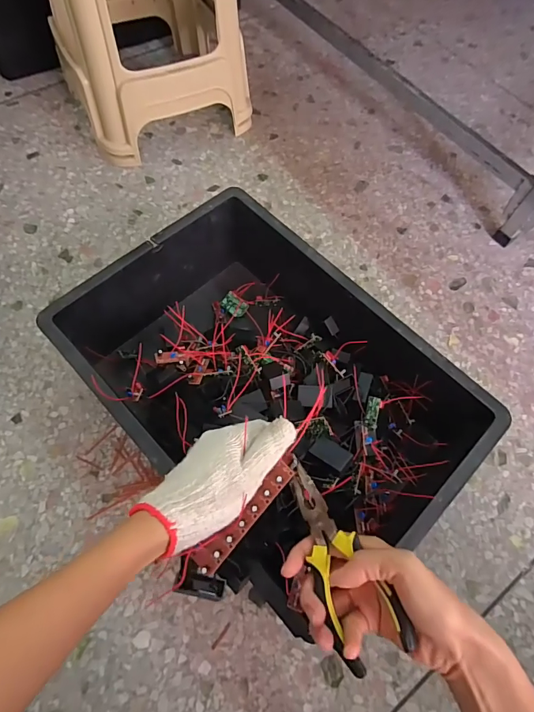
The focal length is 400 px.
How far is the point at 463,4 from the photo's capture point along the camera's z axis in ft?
4.10

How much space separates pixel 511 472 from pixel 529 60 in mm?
1198

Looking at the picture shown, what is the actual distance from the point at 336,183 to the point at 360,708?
92.0 cm

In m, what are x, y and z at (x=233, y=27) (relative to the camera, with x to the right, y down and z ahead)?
(-0.066, -0.644, 0.788)

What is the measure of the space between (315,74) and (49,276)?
870 mm

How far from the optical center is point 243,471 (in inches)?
12.81

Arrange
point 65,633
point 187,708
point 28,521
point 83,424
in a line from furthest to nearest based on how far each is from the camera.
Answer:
point 83,424, point 28,521, point 187,708, point 65,633

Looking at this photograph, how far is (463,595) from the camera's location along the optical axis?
0.57 metres

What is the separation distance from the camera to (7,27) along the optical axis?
92.7cm

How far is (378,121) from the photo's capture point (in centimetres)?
99.8

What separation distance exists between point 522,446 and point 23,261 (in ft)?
3.13

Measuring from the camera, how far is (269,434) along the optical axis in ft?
1.15

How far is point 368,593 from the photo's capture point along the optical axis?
1.107 feet

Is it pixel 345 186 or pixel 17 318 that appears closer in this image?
pixel 17 318

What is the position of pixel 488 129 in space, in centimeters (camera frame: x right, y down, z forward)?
(56.2, -57.3, 101.8)

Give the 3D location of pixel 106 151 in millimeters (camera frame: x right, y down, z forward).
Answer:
(-350, -446, 876)

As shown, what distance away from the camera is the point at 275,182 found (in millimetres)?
891

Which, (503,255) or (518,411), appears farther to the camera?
(503,255)

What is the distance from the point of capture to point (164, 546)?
0.29 meters

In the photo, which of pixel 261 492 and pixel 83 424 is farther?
pixel 83 424

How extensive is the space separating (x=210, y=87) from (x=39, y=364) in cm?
65.0

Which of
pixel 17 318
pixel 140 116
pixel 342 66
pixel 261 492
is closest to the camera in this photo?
pixel 261 492

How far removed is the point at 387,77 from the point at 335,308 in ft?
2.12
